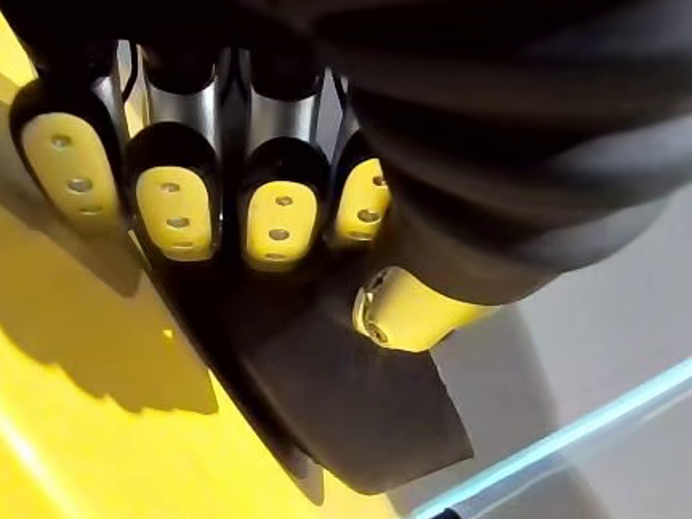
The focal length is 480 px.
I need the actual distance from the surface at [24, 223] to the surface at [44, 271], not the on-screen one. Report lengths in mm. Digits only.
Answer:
9
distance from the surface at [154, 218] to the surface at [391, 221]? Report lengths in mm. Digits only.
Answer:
40
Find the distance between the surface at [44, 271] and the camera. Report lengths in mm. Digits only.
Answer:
74
